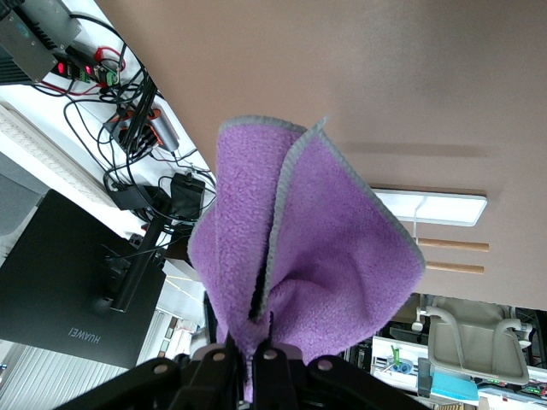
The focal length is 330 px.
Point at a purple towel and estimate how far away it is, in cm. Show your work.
Location: (293, 209)
Edges: (217, 157), (358, 342)
Apparent size = sqrt((358 - 217)^2 + (342 - 157)^2) = 233 px
True size: about 11.9 cm
Distance from the camera = focal length * true size / apparent size = 330 * 11.9 / 233 = 16.9 cm
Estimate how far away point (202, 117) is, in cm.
61.1
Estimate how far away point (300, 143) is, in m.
0.15
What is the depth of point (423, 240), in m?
0.80
